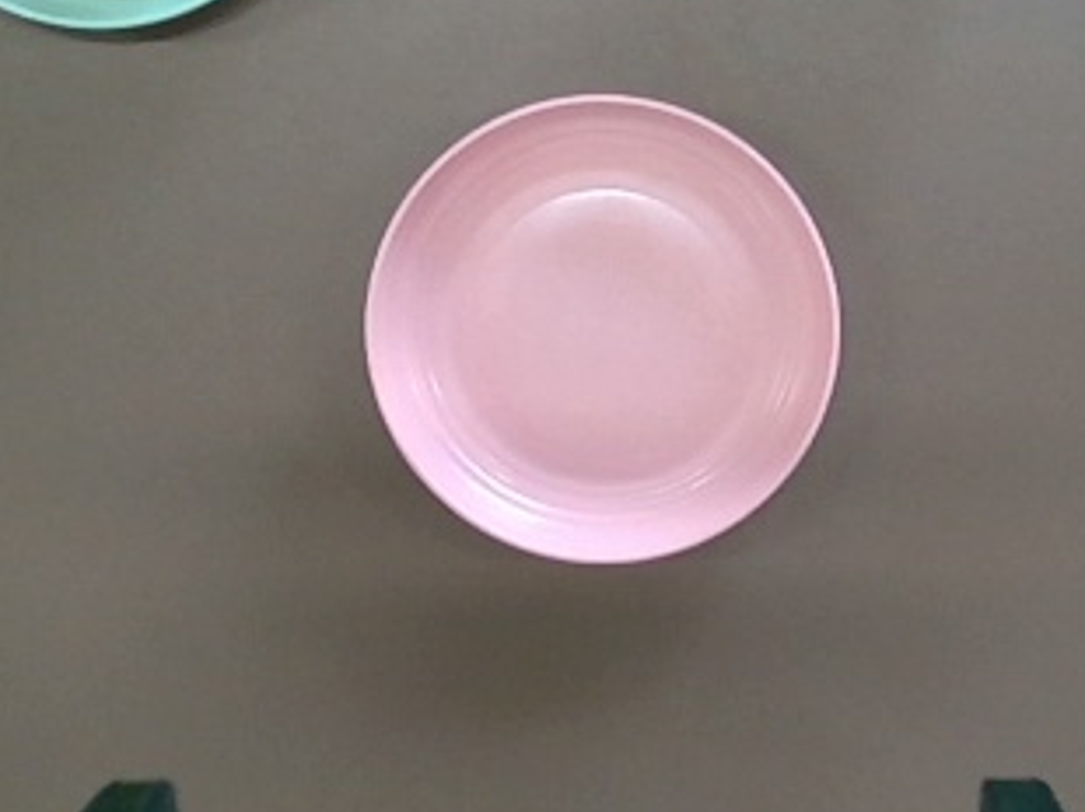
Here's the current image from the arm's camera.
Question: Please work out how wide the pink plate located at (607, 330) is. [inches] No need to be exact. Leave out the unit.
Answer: 8

